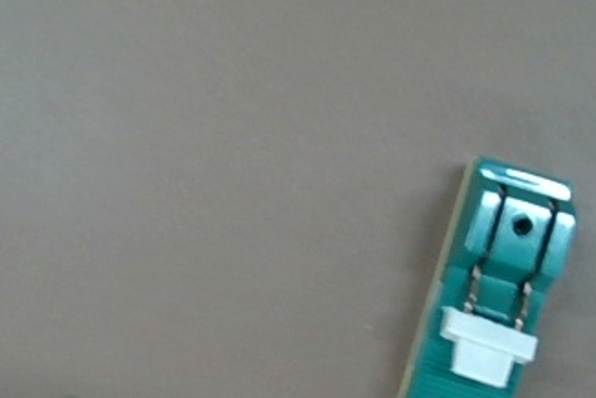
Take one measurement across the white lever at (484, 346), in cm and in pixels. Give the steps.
True span ≈ 2.4 cm
Endpoints: (473, 378), (493, 323)
Span in pixels = √((493 - 473)² + (378 - 323)²) = 59 px
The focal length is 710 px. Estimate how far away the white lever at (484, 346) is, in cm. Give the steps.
Depth = focal length · true span / span in pixels = 710 · 2.4 / 59 = 28.9 cm
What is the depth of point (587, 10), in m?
0.339
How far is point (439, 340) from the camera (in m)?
0.308
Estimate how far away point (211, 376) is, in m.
0.345
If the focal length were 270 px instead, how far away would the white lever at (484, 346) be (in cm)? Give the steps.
Depth = focal length · true span / span in pixels = 270 · 2.4 / 59 = 11.0 cm
